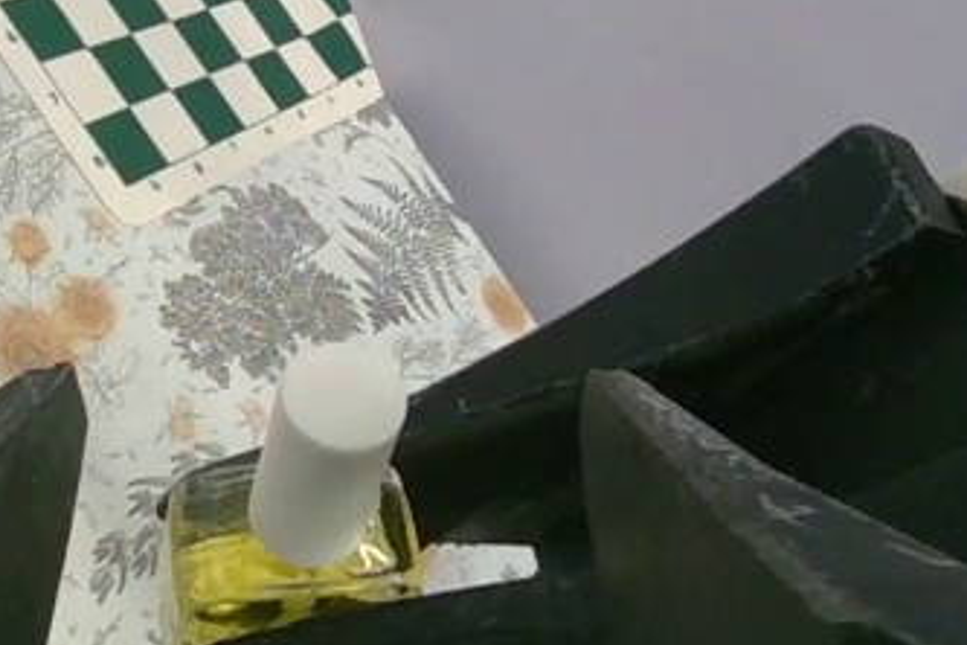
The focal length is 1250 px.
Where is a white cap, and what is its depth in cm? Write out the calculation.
Pixel: (338, 399)
Edges: (267, 436), (383, 471)
Span in the image = √((383 - 267)² + (471 - 436)²) = 121 px
Real span ≈ 1.5 cm
Distance from the camera = focal length · real span / span in the image = 1250 · 1.5 / 121 = 15.5 cm
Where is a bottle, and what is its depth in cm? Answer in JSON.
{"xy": [286, 518], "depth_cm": 16.4}
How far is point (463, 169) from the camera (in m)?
0.862
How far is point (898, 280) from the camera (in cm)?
18.3
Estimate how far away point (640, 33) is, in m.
0.778
